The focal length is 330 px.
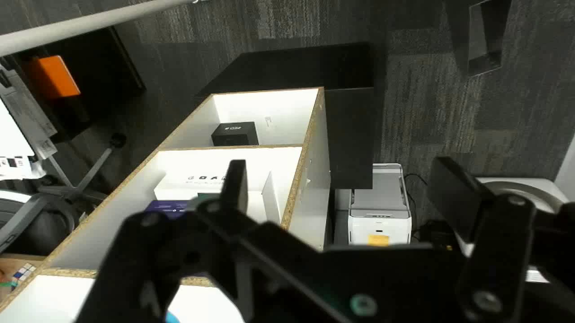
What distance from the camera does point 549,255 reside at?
0.109 m

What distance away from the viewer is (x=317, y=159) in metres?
0.691

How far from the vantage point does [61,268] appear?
0.427 metres

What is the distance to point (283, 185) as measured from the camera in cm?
62.3

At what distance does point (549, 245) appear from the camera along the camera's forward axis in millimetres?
108

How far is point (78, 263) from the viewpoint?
0.452 meters

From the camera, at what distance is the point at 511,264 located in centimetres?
7.8

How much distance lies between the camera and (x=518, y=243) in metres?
0.085

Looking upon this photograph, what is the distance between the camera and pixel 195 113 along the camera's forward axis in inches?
31.11
